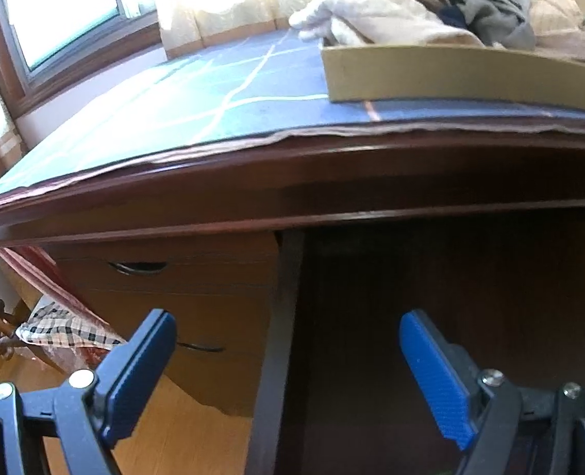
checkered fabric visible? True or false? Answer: true
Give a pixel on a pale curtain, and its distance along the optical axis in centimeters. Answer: x=223, y=5, 53.0 cm
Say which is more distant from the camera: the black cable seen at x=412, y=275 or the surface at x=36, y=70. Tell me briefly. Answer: I can't find the black cable in this picture.
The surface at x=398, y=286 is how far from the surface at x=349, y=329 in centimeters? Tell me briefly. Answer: Approximately 5.7 cm.
